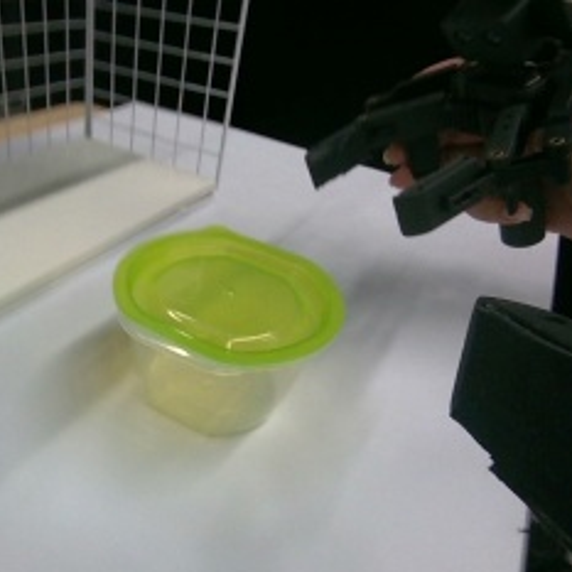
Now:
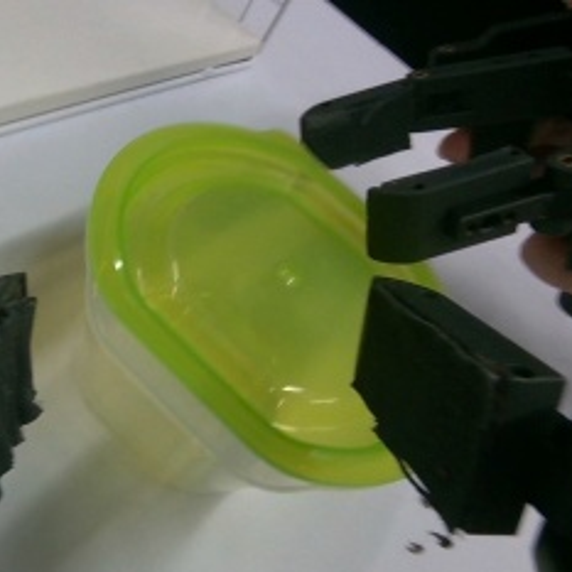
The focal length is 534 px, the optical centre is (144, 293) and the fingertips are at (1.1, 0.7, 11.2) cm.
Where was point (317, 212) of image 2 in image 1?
[242, 253]
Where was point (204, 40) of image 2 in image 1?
[177, 191]
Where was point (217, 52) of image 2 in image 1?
[187, 195]
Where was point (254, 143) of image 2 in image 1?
[199, 234]
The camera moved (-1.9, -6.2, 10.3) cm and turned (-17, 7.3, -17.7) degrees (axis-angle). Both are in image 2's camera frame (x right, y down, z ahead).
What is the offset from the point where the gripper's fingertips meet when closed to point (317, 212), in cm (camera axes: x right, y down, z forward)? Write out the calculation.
Same point in image 1: (242, 253)
Lens distortion: small
Corrected for the turn = (242, 253) rotated by (17, -7.3, 17.7) degrees = (210, 113)
Disparity in x = 210 − 317 = -107 px
Pixels from centre = 210 − 144 = 66 px
Depth = (focal length × move right − pixels from centre × move ahead) / disparity = (534 × (-1.9) − 66 × 10.3) / (-107) = (-1014.6 − 679.8) / (-107) = -1694.4 / (-107) = 15.8 cm
Right of the camera = (x − centre x) × depth / focal length = (317 − 144) × 15.8 / 534 = 5.1 cm
Down from the camera = (y − centre y) × depth / focal length = (212 − 293) × 15.8 / 534 = -2.4 cm
Offset = (right, down, depth) − fingertips = (5.1, -2.4, 15.8) − (1.1, 0.7, 11.2) = (4.0, -3.1, 4.6) cm
Would the fingertips close on that exact spot? no
